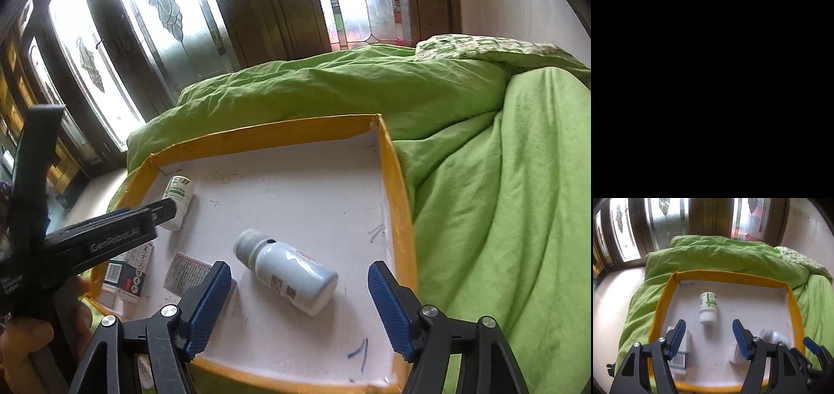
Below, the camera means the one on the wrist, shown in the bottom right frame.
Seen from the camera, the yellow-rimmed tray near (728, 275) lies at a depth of 205 millimeters.
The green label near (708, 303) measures 29 millimeters across.
